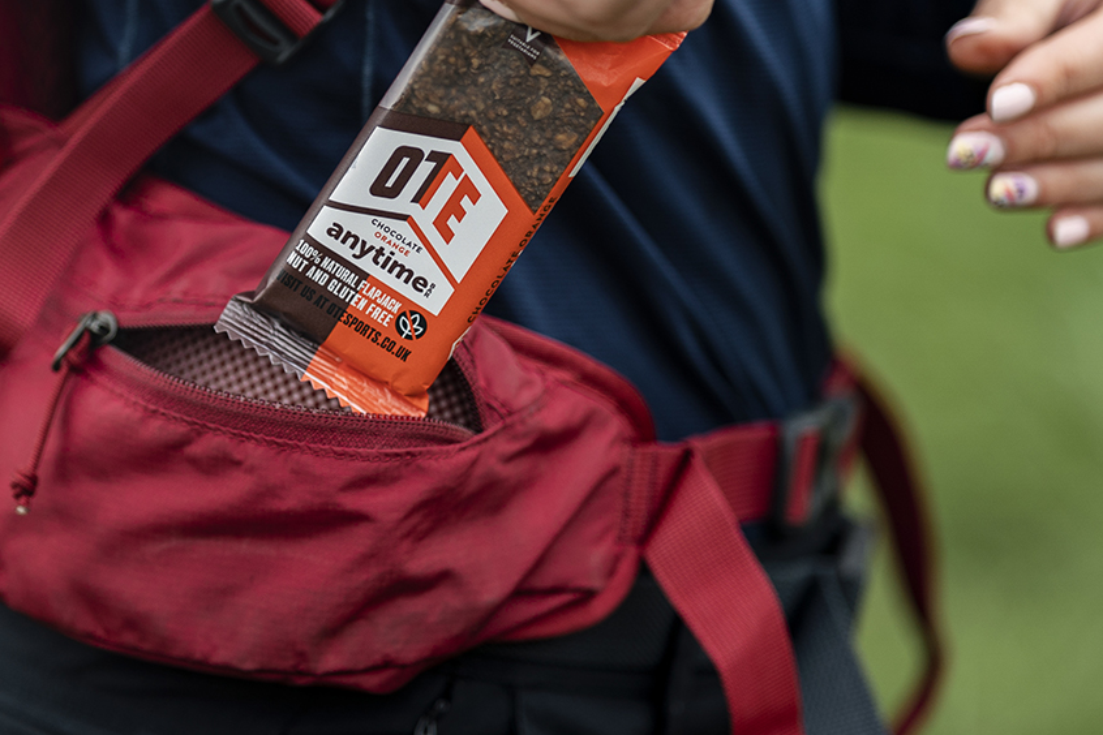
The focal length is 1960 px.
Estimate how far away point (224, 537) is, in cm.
52.5
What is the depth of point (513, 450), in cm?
53.1
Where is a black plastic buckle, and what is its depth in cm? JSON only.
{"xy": [827, 458], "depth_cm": 64.5}
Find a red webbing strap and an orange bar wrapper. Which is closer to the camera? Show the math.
Red webbing strap: at (905, 546), depth ≈ 79.1 cm
Orange bar wrapper: at (434, 202), depth ≈ 49.4 cm
Compare the depths: 49.4 < 79.1
Answer: orange bar wrapper
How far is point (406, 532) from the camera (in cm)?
51.9
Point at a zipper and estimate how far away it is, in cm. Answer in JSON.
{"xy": [280, 412], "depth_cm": 51.2}
